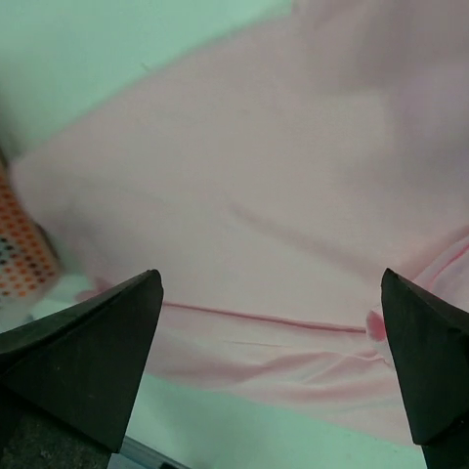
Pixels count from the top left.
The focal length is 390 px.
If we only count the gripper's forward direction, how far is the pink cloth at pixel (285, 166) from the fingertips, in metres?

The approach depth from the fingertips to the pink cloth at pixel (285, 166) is about 0.108 metres.

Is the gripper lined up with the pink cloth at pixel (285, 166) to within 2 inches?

Yep

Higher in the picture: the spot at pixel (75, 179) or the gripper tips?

In the picture, the spot at pixel (75, 179) appears higher than the gripper tips.

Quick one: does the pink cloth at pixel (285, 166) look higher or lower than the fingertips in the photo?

In the photo, the pink cloth at pixel (285, 166) appears higher than the fingertips.

